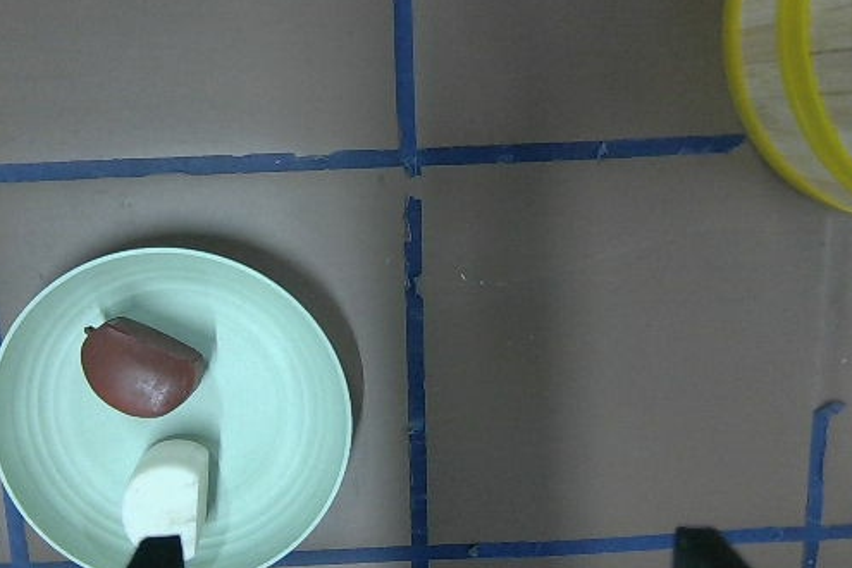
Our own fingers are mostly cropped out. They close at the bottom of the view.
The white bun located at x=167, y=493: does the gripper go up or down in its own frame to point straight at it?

down

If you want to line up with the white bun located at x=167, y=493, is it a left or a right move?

left

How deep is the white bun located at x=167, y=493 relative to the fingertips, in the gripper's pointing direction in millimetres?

around 263 millimeters

